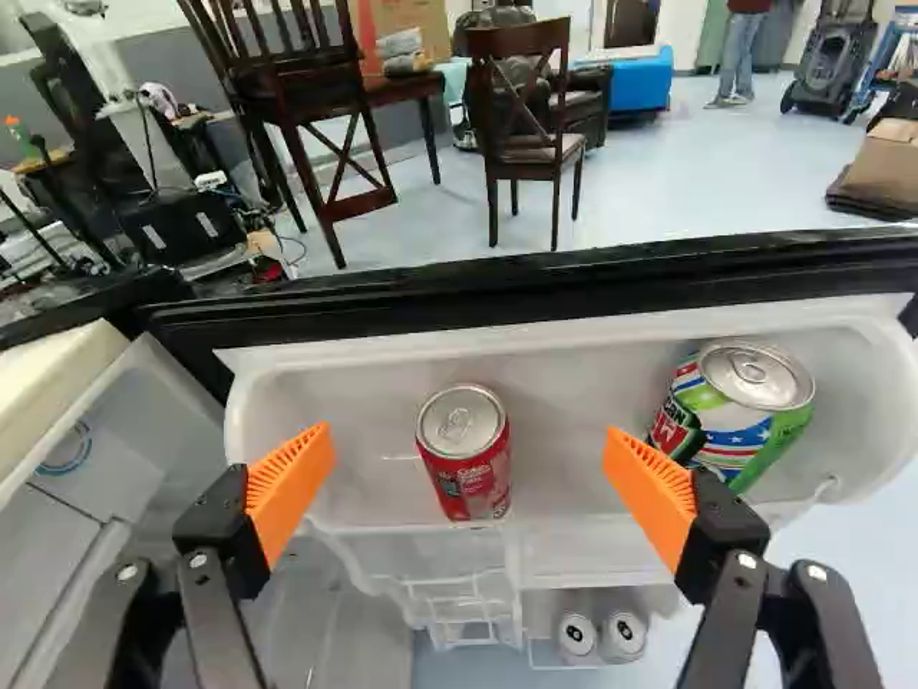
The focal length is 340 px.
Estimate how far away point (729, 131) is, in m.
3.080
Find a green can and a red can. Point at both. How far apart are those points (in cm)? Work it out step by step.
Green can: pixel (730, 409), depth ~ 17.4 cm
Red can: pixel (468, 455), depth ~ 18.5 cm
Offset in the image plane ~ 13.6 cm
Depth offset = 18.5 - 17.4 = 1.1 cm
Total distance = sqrt(offset in the image plane**2 + depth offset**2) = sqrt(13.6**2 + 1.1**2) = 13.6 cm
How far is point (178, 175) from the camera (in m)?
1.353
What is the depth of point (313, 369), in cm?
20.5
